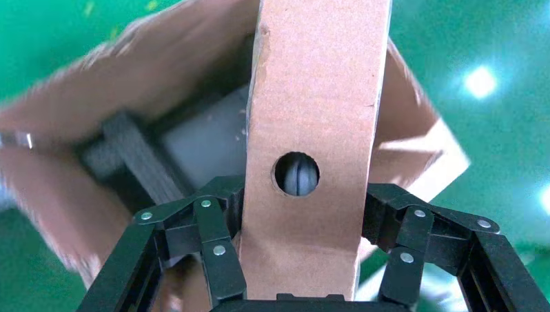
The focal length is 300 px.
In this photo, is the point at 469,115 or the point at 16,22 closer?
the point at 16,22

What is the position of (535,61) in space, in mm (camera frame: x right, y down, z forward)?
(576, -210, 654)

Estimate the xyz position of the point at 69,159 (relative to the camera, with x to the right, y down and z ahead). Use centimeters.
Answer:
(-28.8, 0.5, 41.9)

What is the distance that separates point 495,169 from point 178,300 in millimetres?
685

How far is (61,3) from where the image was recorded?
1.571 feet

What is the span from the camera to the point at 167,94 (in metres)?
0.497

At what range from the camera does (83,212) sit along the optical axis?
0.393 meters

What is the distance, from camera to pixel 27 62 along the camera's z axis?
1.545 feet

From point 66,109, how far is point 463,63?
2.337 ft

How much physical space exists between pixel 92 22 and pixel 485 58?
2.503ft

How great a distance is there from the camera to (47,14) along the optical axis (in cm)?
47.6

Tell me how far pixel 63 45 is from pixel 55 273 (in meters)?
0.382

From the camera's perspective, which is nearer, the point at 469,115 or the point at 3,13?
the point at 3,13

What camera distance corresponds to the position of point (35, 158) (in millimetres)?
364

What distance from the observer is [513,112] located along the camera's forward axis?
0.649 m

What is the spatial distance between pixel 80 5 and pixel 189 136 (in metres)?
0.267

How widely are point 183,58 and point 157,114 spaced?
0.564 ft

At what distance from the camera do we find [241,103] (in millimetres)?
570

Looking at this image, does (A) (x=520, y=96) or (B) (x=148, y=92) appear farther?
(A) (x=520, y=96)

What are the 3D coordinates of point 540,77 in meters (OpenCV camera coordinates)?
(0.588, -0.174, 0.657)

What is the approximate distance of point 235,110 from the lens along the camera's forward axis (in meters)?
0.569
